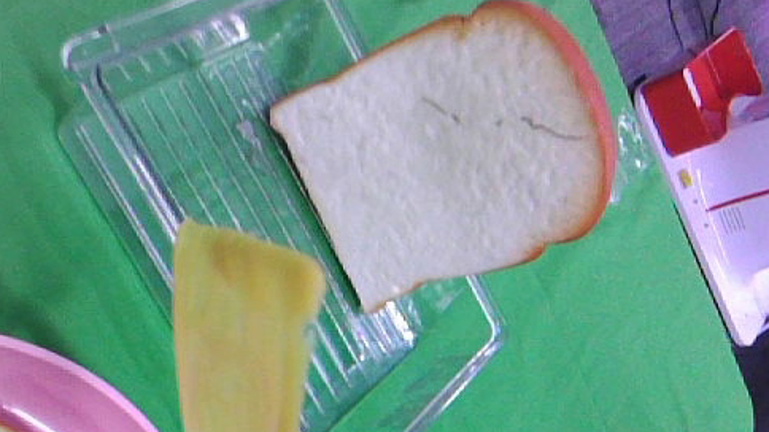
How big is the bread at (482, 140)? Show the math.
Actual size: about 13.2 cm
Edge pixels: (322, 221), (598, 83)
Apparent size = sqrt((598 - 322)^2 + (221 - 83)^2) = 309 px
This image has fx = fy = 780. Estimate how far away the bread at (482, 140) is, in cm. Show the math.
Distance from the camera = focal length * actual size / apparent size = 780 * 13.2 / 309 = 33.3 cm
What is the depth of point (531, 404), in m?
0.450
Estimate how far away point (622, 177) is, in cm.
55.4
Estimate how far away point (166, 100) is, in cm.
33.1
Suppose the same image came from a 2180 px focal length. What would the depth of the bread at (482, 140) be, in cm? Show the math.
Distance from the camera = focal length * actual size / apparent size = 2180 * 13.2 / 309 = 93.1 cm
